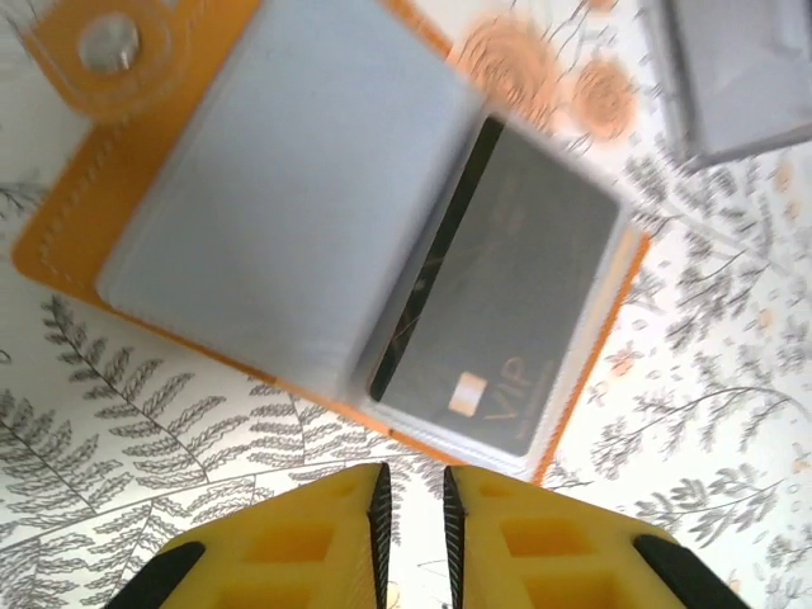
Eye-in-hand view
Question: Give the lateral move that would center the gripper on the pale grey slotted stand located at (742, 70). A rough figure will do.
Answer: Right 12 centimeters

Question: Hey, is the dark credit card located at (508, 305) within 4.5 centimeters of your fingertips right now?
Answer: No

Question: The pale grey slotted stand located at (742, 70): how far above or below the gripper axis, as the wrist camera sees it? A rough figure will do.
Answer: Up 7 centimeters

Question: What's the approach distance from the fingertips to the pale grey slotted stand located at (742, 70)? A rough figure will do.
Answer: 13 centimeters

